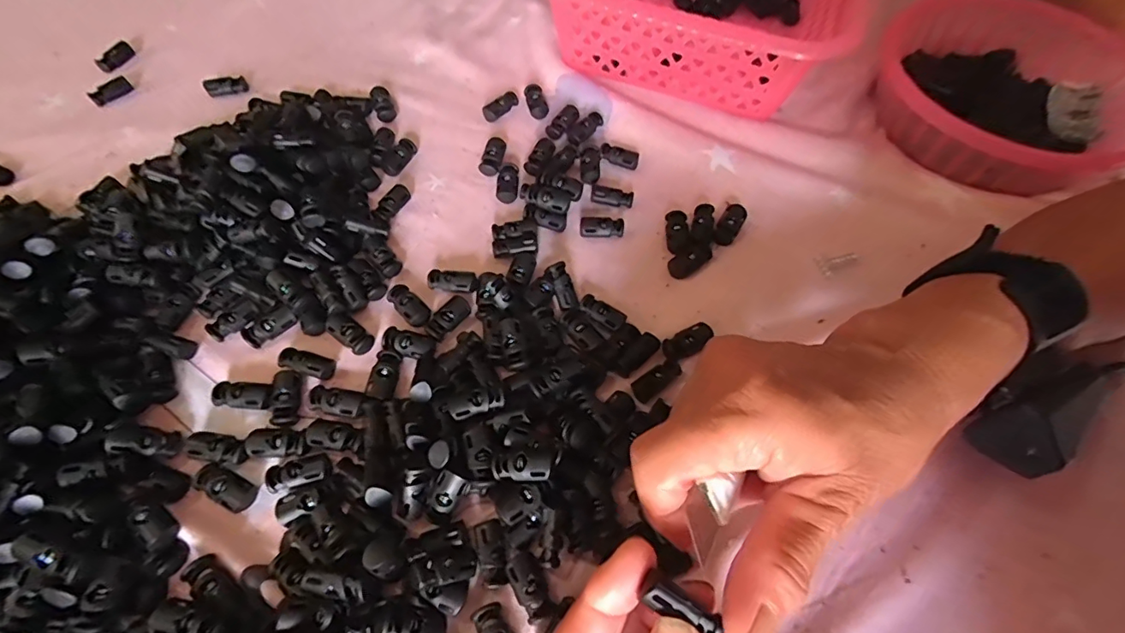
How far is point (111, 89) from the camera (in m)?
0.366
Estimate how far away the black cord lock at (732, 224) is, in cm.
31.6
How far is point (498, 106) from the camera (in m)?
0.369
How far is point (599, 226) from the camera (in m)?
0.315
